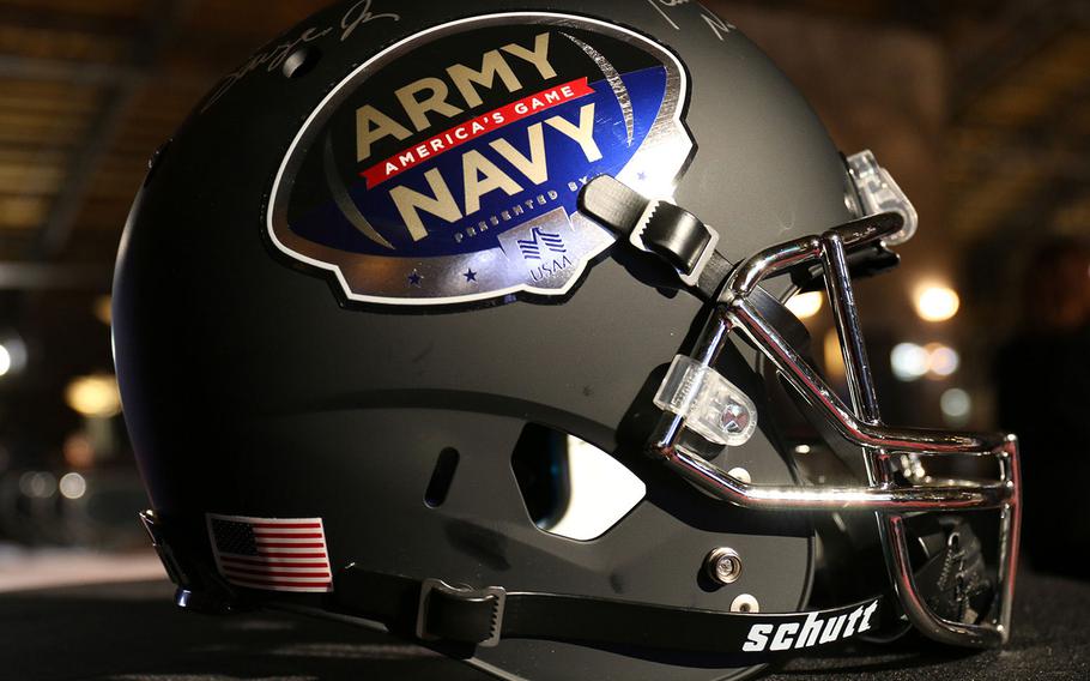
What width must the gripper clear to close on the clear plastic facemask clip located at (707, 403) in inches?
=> About 0.8 inches.
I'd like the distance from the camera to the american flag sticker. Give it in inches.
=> About 23.1 inches.
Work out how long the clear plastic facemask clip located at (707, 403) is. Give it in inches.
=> About 1.5 inches.
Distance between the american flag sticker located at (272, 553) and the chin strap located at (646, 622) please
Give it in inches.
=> About 5.3 inches.
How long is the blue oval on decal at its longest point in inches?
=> About 6.2 inches.
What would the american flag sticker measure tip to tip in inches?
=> About 1.7 inches.
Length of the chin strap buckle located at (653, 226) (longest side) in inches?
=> About 2.3 inches.
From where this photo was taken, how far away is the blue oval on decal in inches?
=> About 22.9 inches.
